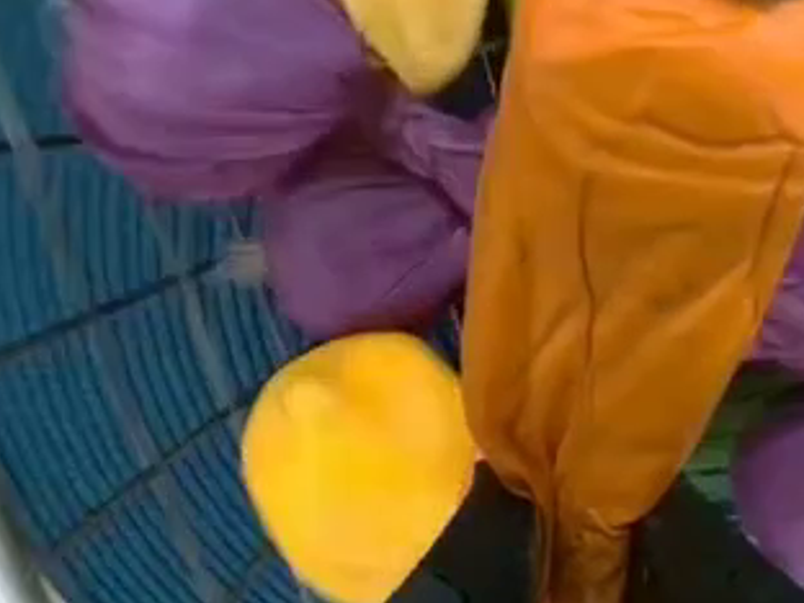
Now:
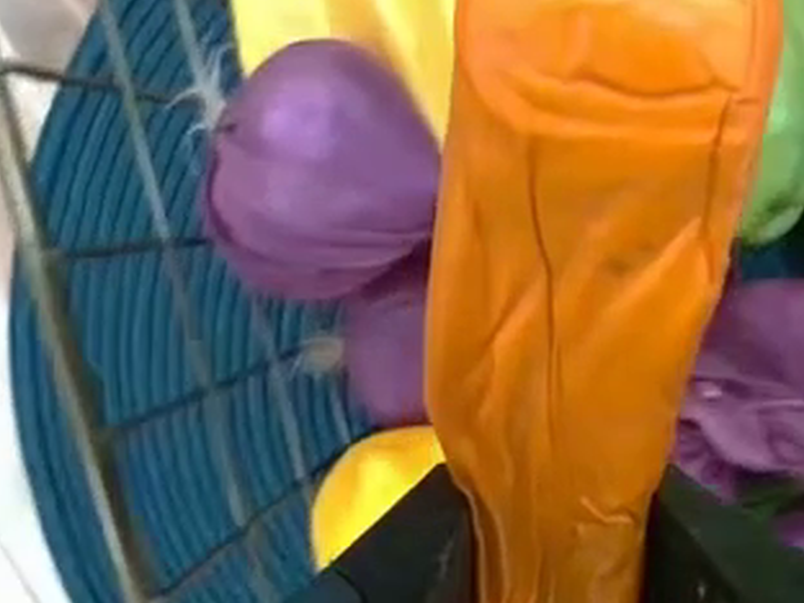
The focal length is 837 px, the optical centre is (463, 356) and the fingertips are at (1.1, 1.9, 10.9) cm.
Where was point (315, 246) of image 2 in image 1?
[206, 134]
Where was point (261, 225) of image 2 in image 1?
[136, 115]
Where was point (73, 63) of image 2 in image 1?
out of view
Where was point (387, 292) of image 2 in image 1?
[307, 183]
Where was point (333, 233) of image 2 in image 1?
[225, 116]
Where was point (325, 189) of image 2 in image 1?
[207, 64]
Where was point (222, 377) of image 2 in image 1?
[114, 296]
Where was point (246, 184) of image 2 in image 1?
[109, 64]
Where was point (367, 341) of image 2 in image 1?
[284, 241]
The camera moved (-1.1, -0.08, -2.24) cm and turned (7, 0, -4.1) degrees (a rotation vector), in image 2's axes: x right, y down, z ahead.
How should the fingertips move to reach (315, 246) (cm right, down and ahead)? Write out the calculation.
Same point in image 1: (206, 134)
Lens distortion: small
With the camera's turn undone = (206, 134) rotated by (-7, 0, 4.1) degrees = (225, 223)
Shift in x = 225 - 315 = -90 px
Pixels from centre = 225 - 463 = -238 px
Depth = (focal length * move right - pixels from centre * move ahead) / shift = (837 * (-1.1) - (-238) * (-2.24)) / (-90) = (-920.7 - 533.12) / (-90) = -1453.82 / (-90) = 16.2 cm
Right of the camera = (x - centre x) * depth / focal length = (315 - 463) * 16.2 / 837 = -2.9 cm
Down from the camera = (y - centre y) * depth / focal length = (246 - 356) * 16.2 / 837 = -2.1 cm
Offset = (right, down, depth) - fingertips = (-2.9, -2.1, 16.2) - (1.1, 1.9, 10.9) = (-4.0, -4.0, 5.3) cm
Between the fingers? no
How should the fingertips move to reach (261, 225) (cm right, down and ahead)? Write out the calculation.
Same point in image 1: (136, 115)
Lens distortion: small
With the camera's turn undone = (136, 115) rotated by (-7, 0, 4.1) degrees = (159, 201)
Shift in x = 159 - 261 = -102 px
Pixels from centre = 159 - 463 = -304 px
Depth = (focal length * move right - pixels from centre * move ahead) / shift = (837 * (-1.1) - (-304) * (-2.24)) / (-102) = (-920.7 - 680.96) / (-102) = -1601.66 / (-102) = 15.7 cm
Right of the camera = (x - centre x) * depth / focal length = (261 - 463) * 15.7 / 837 = -3.8 cm
Down from the camera = (y - centre y) * depth / focal length = (225 - 356) * 15.7 / 837 = -2.5 cm
Offset = (right, down, depth) - fingertips = (-3.8, -2.5, 15.7) - (1.1, 1.9, 10.9) = (-4.9, -4.4, 4.8) cm
Between the fingers? no
